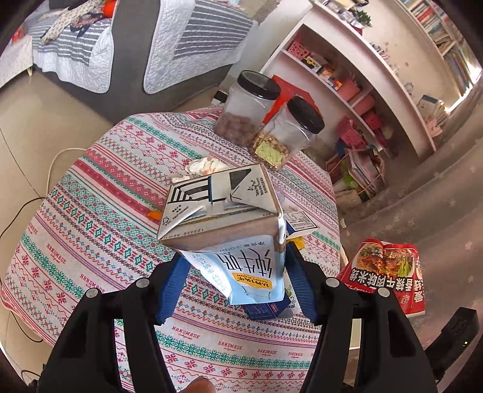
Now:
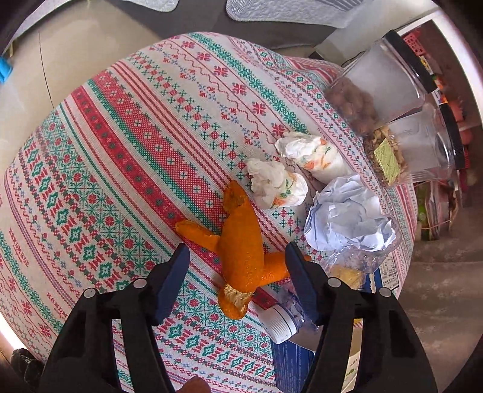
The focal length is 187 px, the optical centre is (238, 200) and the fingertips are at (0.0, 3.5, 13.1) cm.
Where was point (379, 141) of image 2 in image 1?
[257, 144]
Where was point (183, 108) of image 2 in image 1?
[137, 164]
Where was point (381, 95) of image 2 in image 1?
[253, 114]
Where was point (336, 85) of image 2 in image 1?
[219, 122]
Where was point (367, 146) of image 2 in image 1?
[250, 151]
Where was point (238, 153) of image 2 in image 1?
[168, 178]
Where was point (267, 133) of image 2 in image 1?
[180, 165]
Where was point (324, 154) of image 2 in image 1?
[210, 165]
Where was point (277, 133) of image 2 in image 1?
[185, 163]
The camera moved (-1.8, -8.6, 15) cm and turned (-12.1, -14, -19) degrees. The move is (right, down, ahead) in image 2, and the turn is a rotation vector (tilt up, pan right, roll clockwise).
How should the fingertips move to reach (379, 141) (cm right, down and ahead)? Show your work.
Same point in image 1: (257, 144)
Lens distortion: too large to triangulate
Estimated depth ≈ 21.0 cm
Right of the camera ≈ 21.2 cm
Down from the camera ≈ -8.9 cm
From the fingertips = (right, down, depth) − fingertips = (21.2, -8.9, 21.0) − (0.0, 3.5, 13.1) = (21.2, -12.4, 7.9) cm
If I closed now, would that point be between the fingertips? no
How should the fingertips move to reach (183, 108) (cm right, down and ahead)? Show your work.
Same point in image 1: (137, 164)
Lens distortion: too large to triangulate
Estimated depth ≈ 13.8 cm
Right of the camera ≈ -4.6 cm
Down from the camera ≈ -7.6 cm
From the fingertips = (right, down, depth) − fingertips = (-4.6, -7.6, 13.8) − (0.0, 3.5, 13.1) = (-4.6, -11.1, 0.7) cm
If I closed now, would that point be between the fingertips? no
